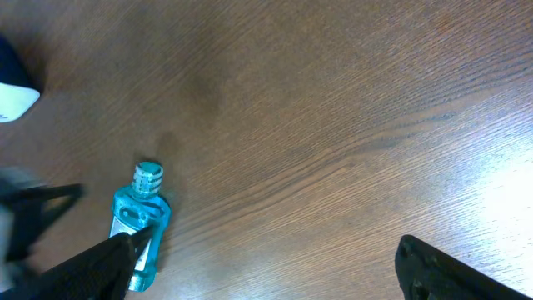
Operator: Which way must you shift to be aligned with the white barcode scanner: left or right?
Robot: Left
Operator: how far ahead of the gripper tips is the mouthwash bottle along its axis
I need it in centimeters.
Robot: 18.6 centimetres
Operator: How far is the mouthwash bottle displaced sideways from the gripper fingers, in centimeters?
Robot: 14.8 centimetres left
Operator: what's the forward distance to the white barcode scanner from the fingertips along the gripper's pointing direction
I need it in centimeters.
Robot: 27.3 centimetres
